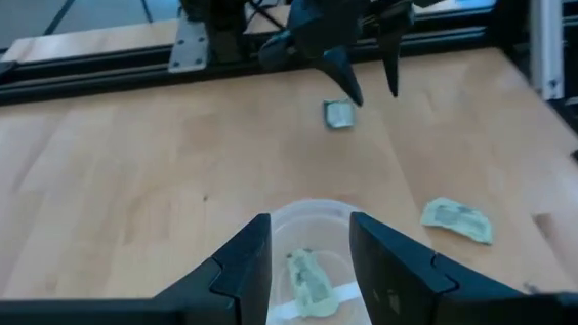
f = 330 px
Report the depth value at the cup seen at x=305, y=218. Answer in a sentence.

The z-distance from the camera to the cup seen at x=305, y=218 is 10.1 inches.

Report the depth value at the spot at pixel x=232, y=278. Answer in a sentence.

The z-distance from the camera to the spot at pixel x=232, y=278 is 2.5 inches.

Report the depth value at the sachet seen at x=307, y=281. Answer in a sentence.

The z-distance from the camera to the sachet seen at x=307, y=281 is 10.0 inches.

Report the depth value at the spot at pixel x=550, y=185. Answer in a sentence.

The z-distance from the camera to the spot at pixel x=550, y=185 is 12.8 inches.

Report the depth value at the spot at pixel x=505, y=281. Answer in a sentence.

The z-distance from the camera to the spot at pixel x=505, y=281 is 10.5 inches.

